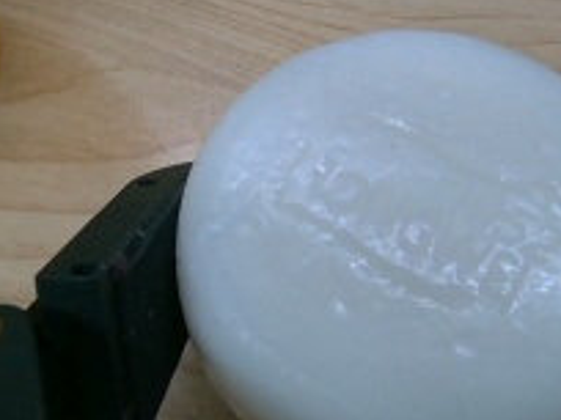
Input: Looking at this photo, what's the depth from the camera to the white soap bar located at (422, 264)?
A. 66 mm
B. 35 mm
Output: A. 66 mm
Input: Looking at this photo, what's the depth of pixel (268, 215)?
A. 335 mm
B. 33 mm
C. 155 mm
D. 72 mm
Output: D. 72 mm
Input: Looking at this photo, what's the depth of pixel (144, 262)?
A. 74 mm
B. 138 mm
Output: A. 74 mm
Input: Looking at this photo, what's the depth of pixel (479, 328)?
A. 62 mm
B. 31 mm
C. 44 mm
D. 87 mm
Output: A. 62 mm
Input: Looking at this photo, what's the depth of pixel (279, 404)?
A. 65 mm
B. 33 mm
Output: A. 65 mm
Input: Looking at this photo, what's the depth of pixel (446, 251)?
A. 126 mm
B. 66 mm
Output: B. 66 mm
